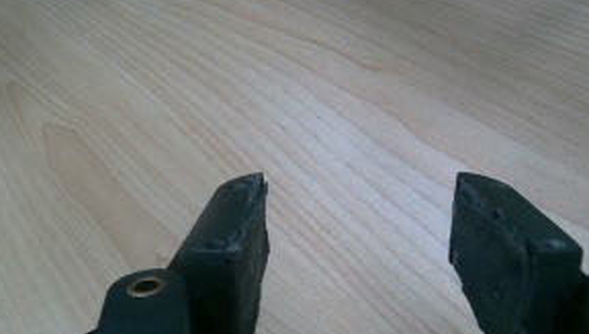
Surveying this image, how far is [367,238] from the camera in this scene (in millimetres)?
169

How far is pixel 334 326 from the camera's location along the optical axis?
6.21 inches

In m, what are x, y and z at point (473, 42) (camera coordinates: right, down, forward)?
(0.079, -0.055, 0.193)

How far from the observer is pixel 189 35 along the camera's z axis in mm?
262

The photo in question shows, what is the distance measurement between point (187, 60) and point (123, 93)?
41mm

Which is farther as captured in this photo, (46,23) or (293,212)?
(46,23)

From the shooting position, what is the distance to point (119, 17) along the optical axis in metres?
0.294

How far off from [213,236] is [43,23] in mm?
314

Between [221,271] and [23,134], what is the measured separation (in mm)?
252

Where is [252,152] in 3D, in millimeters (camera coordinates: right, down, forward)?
(-19, -6, 207)

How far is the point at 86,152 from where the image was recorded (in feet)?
0.807

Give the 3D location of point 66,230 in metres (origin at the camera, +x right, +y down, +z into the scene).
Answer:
(-0.112, 0.032, 0.225)

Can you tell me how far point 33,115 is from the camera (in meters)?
0.277

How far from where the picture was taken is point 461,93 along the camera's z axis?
0.184 m

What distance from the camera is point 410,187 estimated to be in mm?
172

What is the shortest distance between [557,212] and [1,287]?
0.818ft

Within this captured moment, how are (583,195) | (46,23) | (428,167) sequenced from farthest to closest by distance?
(46,23) → (428,167) → (583,195)

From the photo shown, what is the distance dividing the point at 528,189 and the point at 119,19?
260 mm

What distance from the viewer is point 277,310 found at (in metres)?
0.168

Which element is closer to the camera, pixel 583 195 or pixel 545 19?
pixel 583 195

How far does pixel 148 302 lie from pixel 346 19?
192 millimetres

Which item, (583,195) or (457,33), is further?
(457,33)

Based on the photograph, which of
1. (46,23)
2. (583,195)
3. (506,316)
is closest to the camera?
(506,316)
